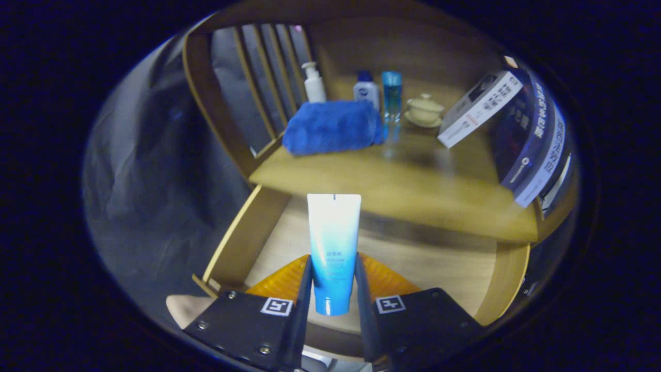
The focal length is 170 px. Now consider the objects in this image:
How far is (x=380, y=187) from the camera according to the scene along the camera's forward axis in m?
0.219

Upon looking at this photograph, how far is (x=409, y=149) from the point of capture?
266 millimetres

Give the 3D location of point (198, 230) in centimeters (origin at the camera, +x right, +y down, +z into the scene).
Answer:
(-59.7, 18.8, 54.0)

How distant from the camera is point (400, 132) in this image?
30.7cm

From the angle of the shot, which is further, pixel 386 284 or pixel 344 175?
pixel 344 175

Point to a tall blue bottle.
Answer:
[392, 98]

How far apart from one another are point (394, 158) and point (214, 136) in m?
0.642

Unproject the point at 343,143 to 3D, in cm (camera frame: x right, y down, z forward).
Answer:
(1.4, -9.0, 25.9)

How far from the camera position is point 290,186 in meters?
0.243

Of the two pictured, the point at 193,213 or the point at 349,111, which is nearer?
the point at 349,111

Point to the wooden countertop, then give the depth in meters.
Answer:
(393, 181), 0.224 meters

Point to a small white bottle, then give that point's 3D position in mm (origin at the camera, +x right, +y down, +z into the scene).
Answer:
(365, 89), at (71, -272, 315)

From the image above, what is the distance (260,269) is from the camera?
284 millimetres

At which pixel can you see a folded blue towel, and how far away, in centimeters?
(333, 126), 24.3 centimeters

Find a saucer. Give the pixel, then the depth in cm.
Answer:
(422, 124), 29.3 cm

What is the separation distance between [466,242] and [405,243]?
0.438ft

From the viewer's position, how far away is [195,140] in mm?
438

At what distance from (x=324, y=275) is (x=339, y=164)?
187mm

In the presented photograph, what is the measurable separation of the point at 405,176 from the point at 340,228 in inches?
6.00

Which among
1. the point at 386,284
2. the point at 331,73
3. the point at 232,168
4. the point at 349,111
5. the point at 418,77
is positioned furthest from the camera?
the point at 232,168

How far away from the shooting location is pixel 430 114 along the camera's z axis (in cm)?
26.5

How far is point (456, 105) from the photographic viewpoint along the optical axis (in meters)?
0.263

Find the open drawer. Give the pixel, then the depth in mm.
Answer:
(439, 258), 244 mm
